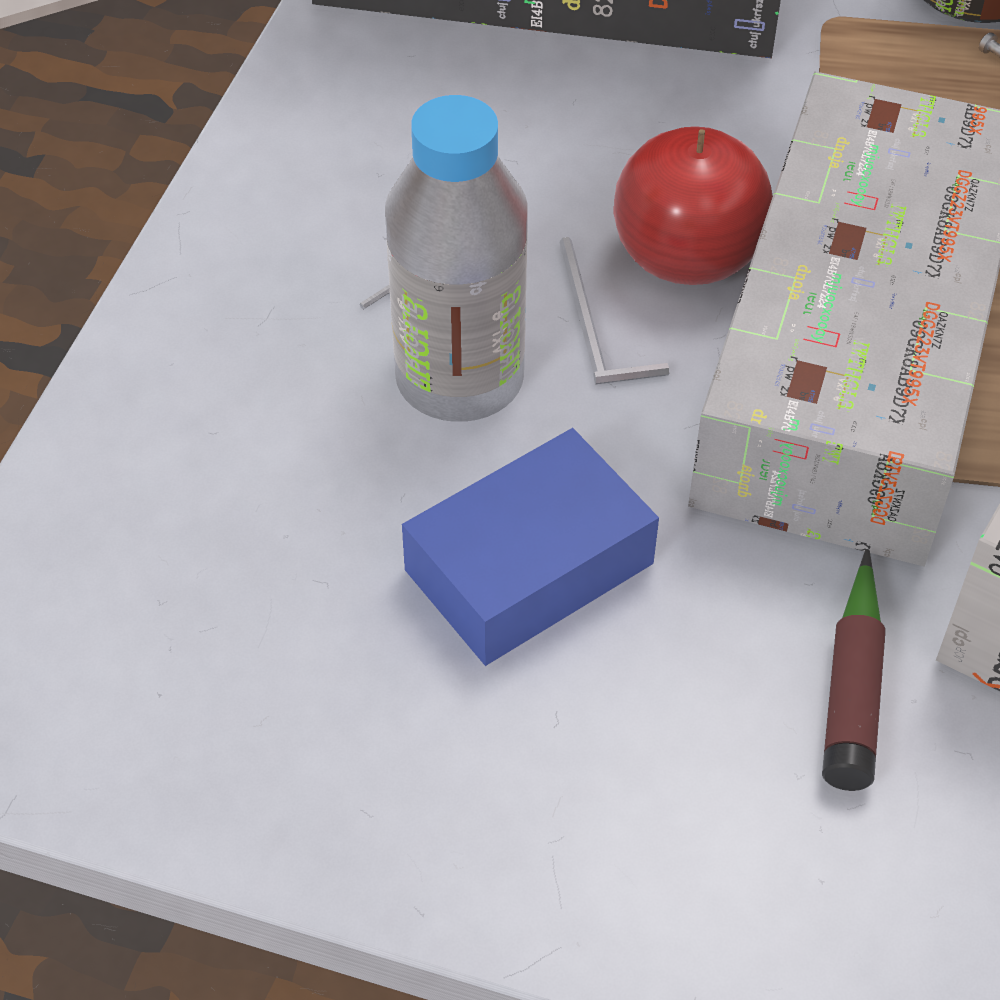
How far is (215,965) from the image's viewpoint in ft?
4.991

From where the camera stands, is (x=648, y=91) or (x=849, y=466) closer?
(x=849, y=466)

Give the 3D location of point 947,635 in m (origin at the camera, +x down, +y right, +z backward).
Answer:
(0.047, 0.156, -0.644)

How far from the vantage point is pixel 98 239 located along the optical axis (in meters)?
2.025

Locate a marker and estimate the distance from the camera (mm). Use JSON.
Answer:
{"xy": [855, 687], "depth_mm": 634}

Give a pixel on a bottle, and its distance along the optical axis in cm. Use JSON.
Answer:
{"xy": [457, 265], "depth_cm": 65.7}

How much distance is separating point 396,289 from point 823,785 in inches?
9.30

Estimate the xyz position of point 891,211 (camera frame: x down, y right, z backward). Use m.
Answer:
(-0.111, 0.151, -0.715)

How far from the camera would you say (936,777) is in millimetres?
633

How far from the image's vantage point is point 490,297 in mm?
675

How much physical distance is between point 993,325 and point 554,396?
0.602 feet

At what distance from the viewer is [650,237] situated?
0.737 m

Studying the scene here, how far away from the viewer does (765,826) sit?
621 mm

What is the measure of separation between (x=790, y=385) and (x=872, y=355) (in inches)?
1.35

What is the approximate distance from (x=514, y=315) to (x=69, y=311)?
53.30 inches

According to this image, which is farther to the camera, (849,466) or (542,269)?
(542,269)

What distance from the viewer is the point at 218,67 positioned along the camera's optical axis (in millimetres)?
2198

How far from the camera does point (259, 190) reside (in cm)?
80.5

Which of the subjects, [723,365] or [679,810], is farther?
[723,365]
